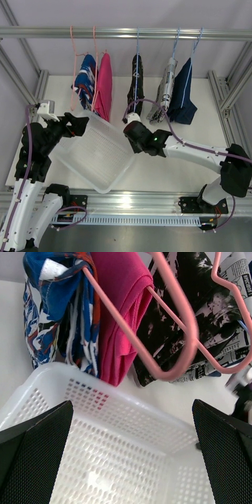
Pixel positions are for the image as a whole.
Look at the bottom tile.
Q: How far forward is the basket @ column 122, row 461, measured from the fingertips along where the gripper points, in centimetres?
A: about 5.4 centimetres
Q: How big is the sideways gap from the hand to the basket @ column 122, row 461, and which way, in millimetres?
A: left 23 millimetres
